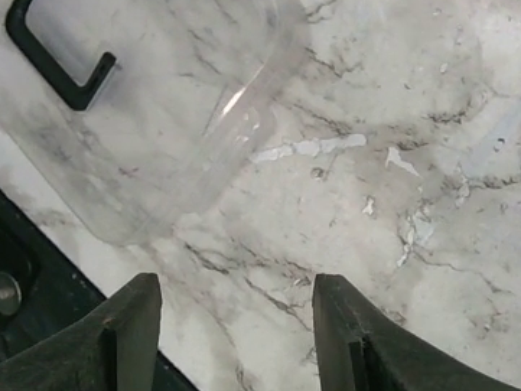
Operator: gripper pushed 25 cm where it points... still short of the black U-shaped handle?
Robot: No.
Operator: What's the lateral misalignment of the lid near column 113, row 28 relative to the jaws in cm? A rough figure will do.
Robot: Left 7 cm.
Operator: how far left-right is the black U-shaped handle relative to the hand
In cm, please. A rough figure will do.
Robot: Left 9 cm.
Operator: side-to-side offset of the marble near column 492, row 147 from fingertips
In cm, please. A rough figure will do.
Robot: Right 11 cm.
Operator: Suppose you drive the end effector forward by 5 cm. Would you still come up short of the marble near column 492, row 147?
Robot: Yes.
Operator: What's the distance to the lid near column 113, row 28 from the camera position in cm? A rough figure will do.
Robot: Around 32 cm.
